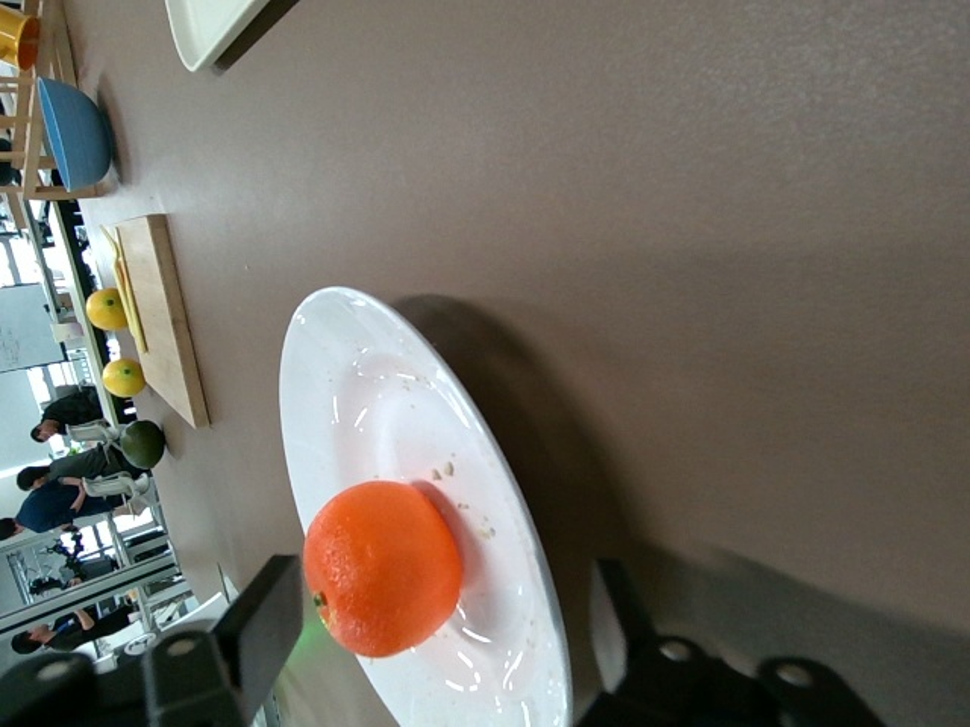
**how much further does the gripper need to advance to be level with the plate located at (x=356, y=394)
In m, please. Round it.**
0.13 metres

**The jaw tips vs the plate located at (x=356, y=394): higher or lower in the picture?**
lower

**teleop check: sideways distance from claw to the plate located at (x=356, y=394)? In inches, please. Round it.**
2 inches to the left

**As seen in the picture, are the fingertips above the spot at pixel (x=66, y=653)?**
yes

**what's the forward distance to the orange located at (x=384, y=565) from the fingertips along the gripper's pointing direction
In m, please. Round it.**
0.07 metres

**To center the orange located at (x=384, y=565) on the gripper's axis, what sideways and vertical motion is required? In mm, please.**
31 millimetres to the left, 28 millimetres down

